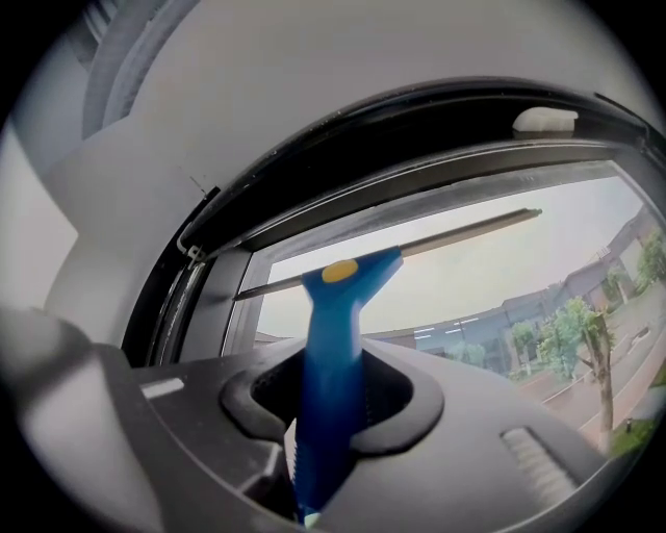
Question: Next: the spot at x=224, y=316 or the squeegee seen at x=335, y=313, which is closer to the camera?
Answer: squeegee seen at x=335, y=313

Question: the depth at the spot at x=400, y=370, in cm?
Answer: 5.6

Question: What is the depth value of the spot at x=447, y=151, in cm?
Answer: 6.4

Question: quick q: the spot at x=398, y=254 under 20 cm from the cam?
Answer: yep

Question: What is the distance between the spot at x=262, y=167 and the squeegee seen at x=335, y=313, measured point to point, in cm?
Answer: 11.5

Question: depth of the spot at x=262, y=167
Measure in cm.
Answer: 9.9

